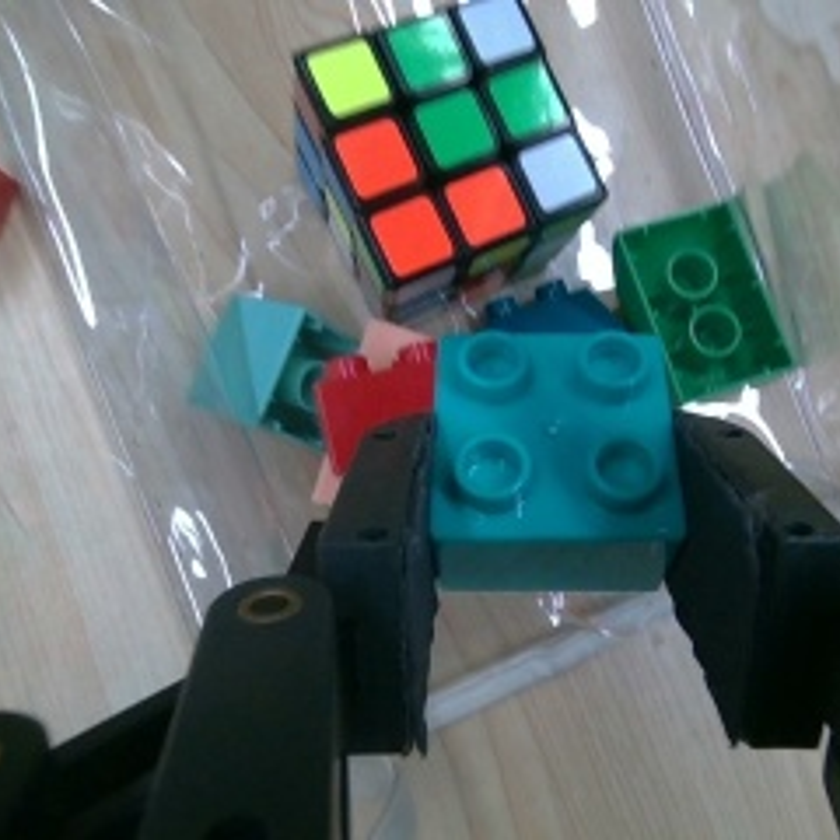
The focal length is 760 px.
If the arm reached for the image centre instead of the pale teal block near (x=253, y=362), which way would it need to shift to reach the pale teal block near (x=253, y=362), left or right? Left.
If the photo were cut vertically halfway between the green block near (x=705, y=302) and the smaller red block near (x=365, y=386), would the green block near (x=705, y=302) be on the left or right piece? Right.
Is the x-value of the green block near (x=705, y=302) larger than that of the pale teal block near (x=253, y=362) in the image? Yes.
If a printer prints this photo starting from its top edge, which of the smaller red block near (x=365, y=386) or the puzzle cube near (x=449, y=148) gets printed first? The puzzle cube.
